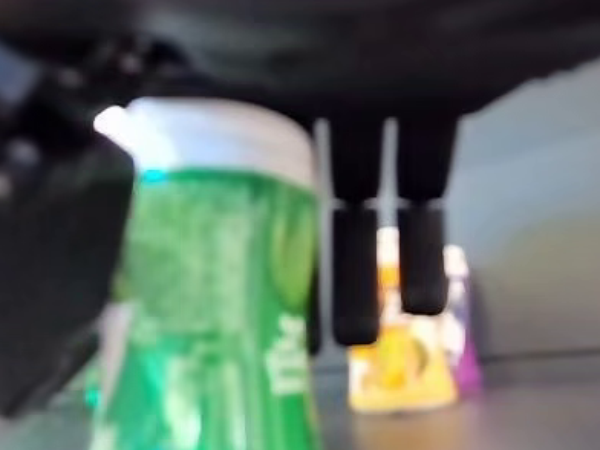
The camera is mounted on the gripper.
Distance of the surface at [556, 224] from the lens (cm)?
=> The depth is 23.6 cm.
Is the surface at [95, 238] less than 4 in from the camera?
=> yes
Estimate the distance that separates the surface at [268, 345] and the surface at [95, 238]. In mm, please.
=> Approximately 33 mm.
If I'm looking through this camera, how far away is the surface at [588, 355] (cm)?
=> I'd estimate 22.0 cm.
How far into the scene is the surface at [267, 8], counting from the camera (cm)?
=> Somewhere near 4.9 cm.
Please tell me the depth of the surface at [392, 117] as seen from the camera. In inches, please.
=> That's 3.3 in.
